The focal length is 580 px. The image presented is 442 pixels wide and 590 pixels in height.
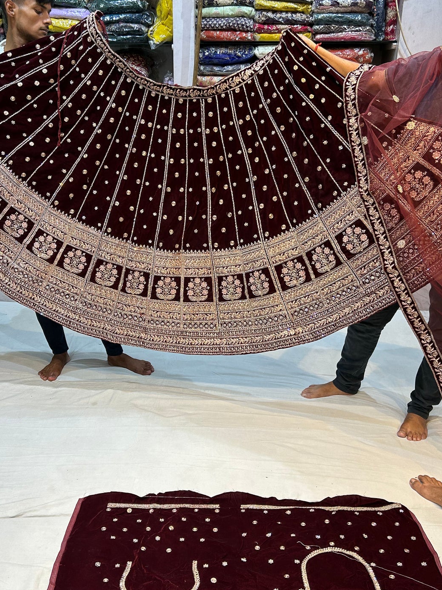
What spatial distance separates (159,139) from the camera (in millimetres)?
2070

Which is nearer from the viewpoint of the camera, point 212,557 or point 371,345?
point 212,557

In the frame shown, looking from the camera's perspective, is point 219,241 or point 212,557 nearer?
point 212,557

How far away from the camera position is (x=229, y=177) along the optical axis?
2055 millimetres

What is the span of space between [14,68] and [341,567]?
1.87 meters

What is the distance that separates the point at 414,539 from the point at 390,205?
95 cm

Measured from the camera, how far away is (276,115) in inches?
77.7

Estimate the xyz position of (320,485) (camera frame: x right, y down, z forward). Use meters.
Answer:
(0.31, 0.58, 1.78)

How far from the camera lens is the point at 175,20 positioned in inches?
115

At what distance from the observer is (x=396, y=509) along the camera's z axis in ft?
5.49

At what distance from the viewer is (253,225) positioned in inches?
80.0

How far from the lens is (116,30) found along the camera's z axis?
115 inches

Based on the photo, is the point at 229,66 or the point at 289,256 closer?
the point at 289,256

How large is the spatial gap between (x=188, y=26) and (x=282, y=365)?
1754 mm

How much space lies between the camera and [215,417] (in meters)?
2.12

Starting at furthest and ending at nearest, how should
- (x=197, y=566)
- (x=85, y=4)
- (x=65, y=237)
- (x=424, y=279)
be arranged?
(x=85, y=4)
(x=65, y=237)
(x=424, y=279)
(x=197, y=566)

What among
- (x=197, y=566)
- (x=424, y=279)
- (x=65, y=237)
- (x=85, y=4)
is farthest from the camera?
(x=85, y=4)

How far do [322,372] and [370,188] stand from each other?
1019mm

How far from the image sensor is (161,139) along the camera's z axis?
6.79 ft

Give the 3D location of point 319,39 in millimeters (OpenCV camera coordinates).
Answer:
(497, -1290, 2964)

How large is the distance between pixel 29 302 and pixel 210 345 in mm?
676

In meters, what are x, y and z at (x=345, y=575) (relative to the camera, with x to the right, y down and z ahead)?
(0.31, 0.70, 1.45)

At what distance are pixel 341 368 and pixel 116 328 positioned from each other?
2.96ft
